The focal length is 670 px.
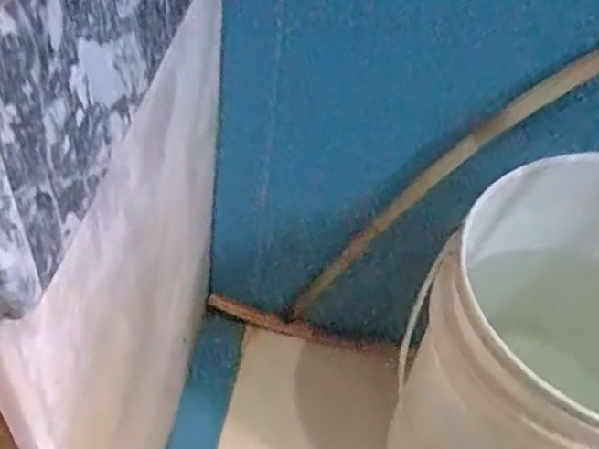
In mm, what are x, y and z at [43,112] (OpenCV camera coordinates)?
(-94, -40, 247)

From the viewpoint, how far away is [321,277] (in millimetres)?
891

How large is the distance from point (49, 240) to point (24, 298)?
0.026m

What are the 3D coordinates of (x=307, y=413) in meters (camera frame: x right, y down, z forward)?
(0.011, 0.261, 0.907)

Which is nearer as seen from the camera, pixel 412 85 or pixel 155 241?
pixel 155 241

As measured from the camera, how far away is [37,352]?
12.74 inches

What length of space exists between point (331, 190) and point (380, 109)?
4.14 inches

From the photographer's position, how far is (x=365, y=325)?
0.922 metres

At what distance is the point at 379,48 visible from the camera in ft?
2.425

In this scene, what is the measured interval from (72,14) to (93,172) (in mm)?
71

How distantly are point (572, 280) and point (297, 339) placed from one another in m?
0.343

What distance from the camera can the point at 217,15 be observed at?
647 mm

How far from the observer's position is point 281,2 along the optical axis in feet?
2.215

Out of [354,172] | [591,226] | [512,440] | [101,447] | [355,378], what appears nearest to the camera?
[101,447]

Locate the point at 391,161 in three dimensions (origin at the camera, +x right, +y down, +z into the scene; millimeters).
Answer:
(99, -65, 805)

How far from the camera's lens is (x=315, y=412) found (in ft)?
2.972

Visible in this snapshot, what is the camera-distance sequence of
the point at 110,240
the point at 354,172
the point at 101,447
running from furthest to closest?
the point at 354,172
the point at 101,447
the point at 110,240

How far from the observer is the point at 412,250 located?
2.884ft

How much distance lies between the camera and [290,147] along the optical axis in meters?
0.781

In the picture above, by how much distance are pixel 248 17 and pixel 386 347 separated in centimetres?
46.6

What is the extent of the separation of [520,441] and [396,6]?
1.387 feet

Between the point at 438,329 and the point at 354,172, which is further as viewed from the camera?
the point at 354,172

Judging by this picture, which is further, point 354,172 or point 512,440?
point 354,172
